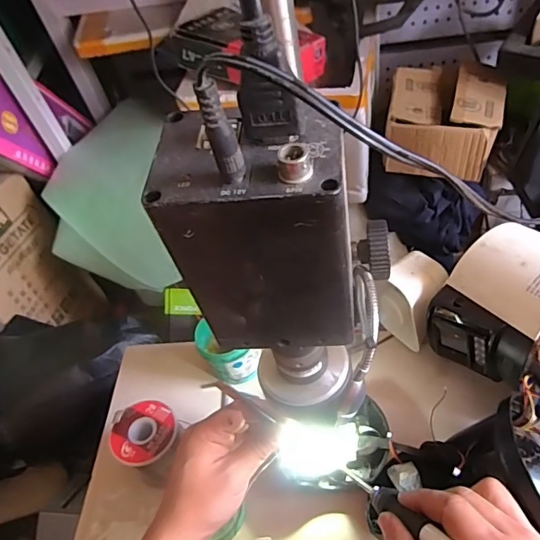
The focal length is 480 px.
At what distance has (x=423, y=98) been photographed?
93.5 centimetres

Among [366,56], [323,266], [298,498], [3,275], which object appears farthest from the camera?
[3,275]

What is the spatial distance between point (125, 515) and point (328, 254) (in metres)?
0.412

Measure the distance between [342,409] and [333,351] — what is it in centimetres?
10.6

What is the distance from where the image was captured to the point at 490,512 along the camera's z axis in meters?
0.283

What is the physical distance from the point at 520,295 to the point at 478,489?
0.542 ft

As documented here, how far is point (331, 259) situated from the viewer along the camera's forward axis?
175 millimetres

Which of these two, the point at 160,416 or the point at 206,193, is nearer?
the point at 206,193

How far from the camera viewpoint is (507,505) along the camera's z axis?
0.960ft

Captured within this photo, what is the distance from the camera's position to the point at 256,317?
207 millimetres

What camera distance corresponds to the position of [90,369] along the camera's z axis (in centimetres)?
78.3

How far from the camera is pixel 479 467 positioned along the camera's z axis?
15.51 inches

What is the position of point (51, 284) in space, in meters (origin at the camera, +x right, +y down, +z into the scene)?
(-0.443, 0.036, 1.052)

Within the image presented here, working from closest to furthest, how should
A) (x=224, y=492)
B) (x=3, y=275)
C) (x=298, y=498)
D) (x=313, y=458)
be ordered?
1. (x=224, y=492)
2. (x=298, y=498)
3. (x=313, y=458)
4. (x=3, y=275)

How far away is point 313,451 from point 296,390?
0.323m

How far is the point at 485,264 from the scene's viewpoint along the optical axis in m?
0.415

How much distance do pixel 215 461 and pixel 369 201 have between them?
2.329 ft

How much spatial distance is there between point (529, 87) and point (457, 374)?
69.7 cm

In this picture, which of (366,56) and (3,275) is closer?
(366,56)

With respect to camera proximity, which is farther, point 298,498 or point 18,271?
point 18,271

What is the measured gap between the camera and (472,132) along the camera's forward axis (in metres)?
0.848

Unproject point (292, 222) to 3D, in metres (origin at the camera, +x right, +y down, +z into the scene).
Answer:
(0.008, -0.015, 0.161)

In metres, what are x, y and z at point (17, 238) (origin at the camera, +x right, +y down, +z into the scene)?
(-0.474, -0.053, 0.989)
